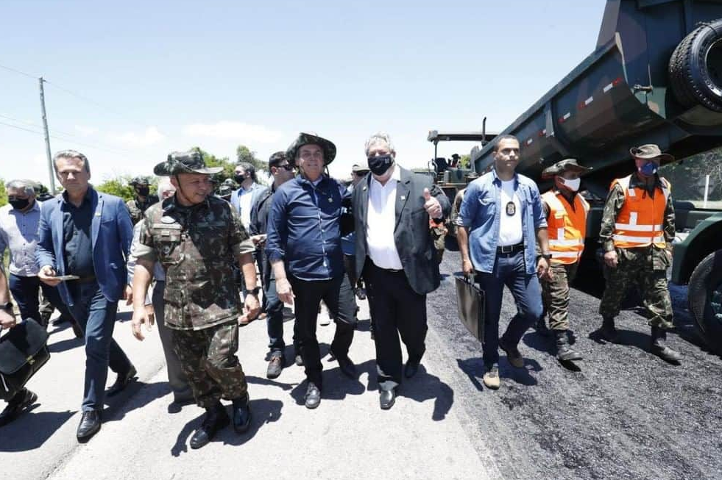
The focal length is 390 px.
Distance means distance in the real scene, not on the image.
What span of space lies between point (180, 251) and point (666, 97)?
4.83 m

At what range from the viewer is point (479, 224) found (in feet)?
9.78

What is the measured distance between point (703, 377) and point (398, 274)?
102 inches

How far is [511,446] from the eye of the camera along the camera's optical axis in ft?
7.53

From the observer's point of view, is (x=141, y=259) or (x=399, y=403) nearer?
(x=141, y=259)

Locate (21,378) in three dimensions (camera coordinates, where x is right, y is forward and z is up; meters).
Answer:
(-2.31, 2.65, -0.95)

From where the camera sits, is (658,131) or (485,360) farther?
(658,131)

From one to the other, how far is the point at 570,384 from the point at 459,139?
25.7ft

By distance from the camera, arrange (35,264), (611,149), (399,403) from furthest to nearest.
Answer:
(611,149) → (35,264) → (399,403)

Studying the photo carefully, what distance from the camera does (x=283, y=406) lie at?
2932 millimetres

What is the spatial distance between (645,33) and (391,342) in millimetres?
4095

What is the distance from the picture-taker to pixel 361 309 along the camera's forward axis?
215 inches

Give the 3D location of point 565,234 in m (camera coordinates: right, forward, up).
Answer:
(1.99, 3.74, 0.06)

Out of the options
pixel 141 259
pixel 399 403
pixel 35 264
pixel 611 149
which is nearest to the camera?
pixel 141 259

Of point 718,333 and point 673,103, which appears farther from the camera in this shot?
point 673,103

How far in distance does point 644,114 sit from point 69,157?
5.24 m

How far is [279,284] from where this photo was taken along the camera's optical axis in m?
2.72

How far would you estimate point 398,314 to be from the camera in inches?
118

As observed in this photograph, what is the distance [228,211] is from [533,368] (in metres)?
2.80

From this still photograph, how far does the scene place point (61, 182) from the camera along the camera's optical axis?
2.70 metres

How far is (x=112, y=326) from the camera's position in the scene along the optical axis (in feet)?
9.40

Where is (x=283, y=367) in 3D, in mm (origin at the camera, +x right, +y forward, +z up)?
(-723, 3617, -1194)

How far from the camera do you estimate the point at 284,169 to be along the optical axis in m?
4.05
